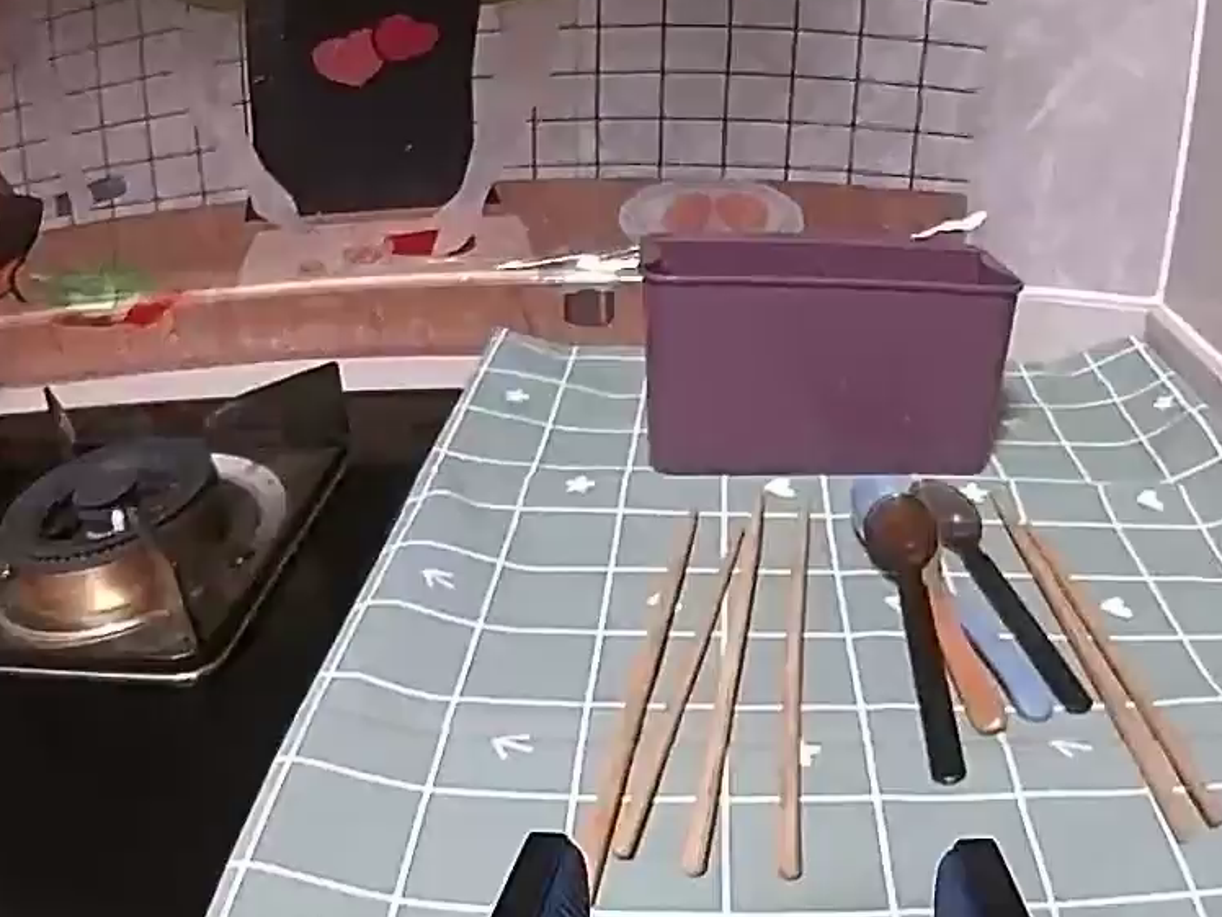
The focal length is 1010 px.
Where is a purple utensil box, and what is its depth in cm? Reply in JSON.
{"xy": [783, 350], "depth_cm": 47.9}
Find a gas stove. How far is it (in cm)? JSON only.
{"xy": [2, 667], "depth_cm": 34.9}
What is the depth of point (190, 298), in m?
0.62
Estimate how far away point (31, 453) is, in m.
0.53
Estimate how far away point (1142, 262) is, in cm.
64.1
